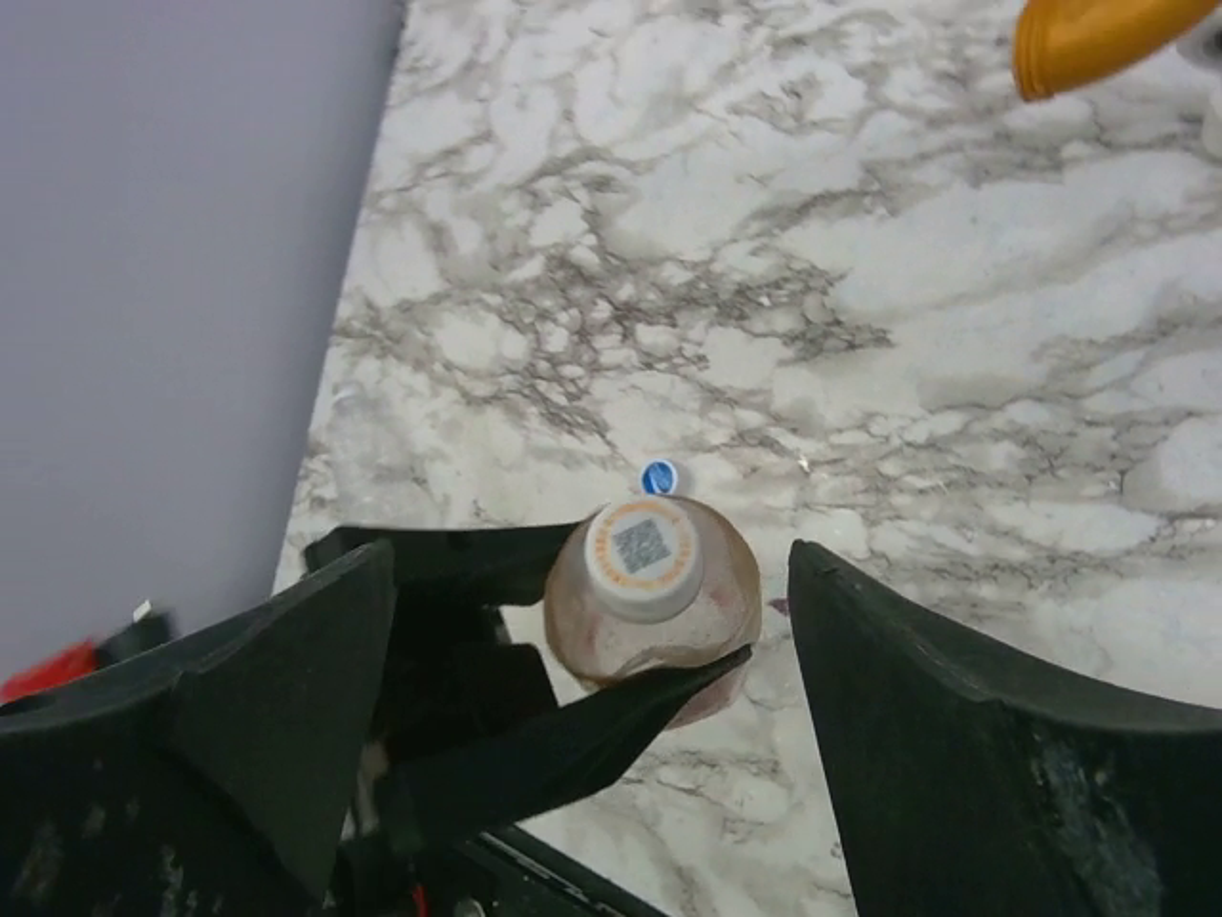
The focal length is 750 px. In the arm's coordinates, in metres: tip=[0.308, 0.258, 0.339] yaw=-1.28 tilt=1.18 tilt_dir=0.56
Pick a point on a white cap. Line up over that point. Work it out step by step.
White cap: pixel (642, 543)
Spot straight below the gripper: (693, 575)
Gap right in the picture ≈ -0.012 m
Gap up in the picture ≈ 0.009 m
Picture right, in the arm's axes = (cos(yaw), sin(yaw)) = (cos(-1.28), sin(-1.28)) = (0.287, -0.958)
Picture up, in the arm's axes = (-sin(yaw), cos(yaw)) = (0.958, 0.287)
Move = gap right × picture right + gap up × picture up = -0.012 × (0.287, -0.958) + 0.009 × (0.958, 0.287) = (0.005, 0.014) m
Goal = tip + move = (0.308, 0.258) + (0.005, 0.014) = (0.313, 0.272) m
Distance to move = √(0.005² + 0.014²) = 0.015 m
Lined up before the move (within 0.02 m)? 0.015 < 0.02, so yes
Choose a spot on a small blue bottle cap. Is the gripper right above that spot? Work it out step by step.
Small blue bottle cap: pixel (659, 476)
Spot straight below the gripper: (693, 575)
Gap right in the picture ≈ -0.160 m
Gap up in the picture ≈ 0.092 m
Picture right, in the arm's axes = (cos(yaw), sin(yaw)) = (cos(-1.28), sin(-1.28)) = (0.287, -0.958)
Picture up, in the arm's axes = (-sin(yaw), cos(yaw)) = (0.958, 0.287)
Move = gap right × picture right + gap up × picture up = -0.160 × (0.287, -0.958) + 0.092 × (0.958, 0.287) = (0.042, 0.180) m
Goal = tip + move = (0.308, 0.258) + (0.042, 0.180) = (0.350, 0.438) m
Distance to move = √(0.042² + 0.180²) = 0.185 m
Lined up (within 0.02 m)? 0.185 ≥ 0.02, so no
